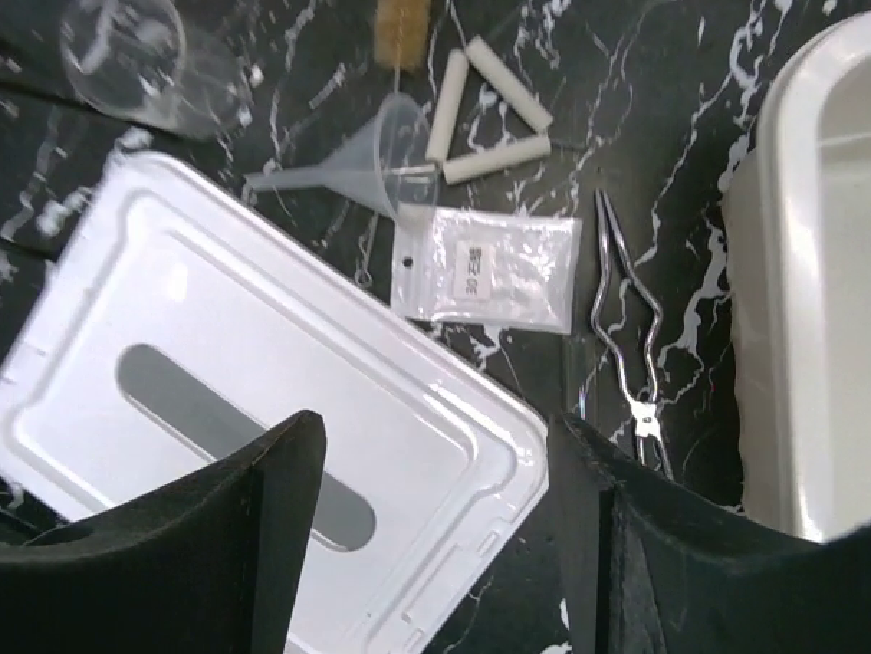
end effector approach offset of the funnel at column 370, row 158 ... 19.0 centimetres
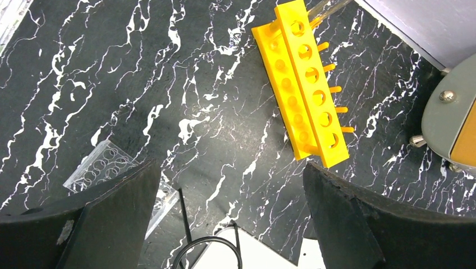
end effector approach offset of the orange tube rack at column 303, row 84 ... 17.8 centimetres
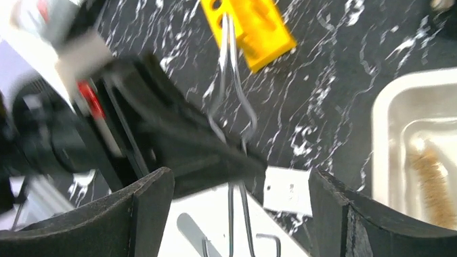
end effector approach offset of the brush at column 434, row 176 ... 9.0 centimetres
